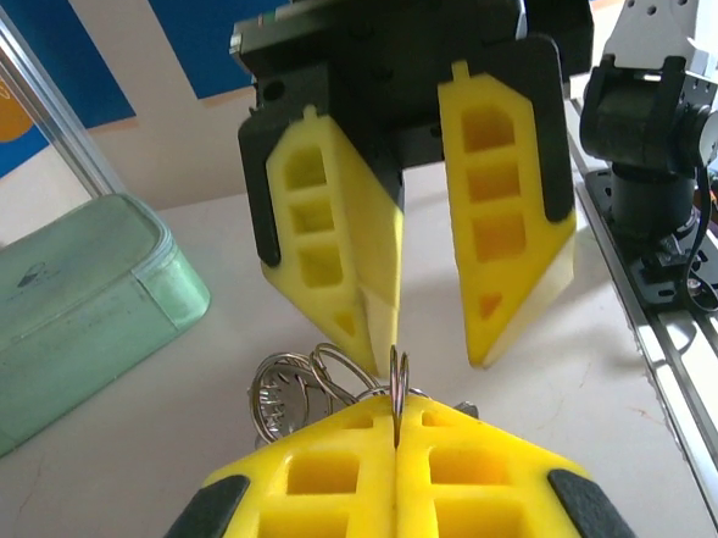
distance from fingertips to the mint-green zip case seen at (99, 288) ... 42.7 cm.
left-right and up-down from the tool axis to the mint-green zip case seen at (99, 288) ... Left 26.6 cm, then down 14.9 cm.
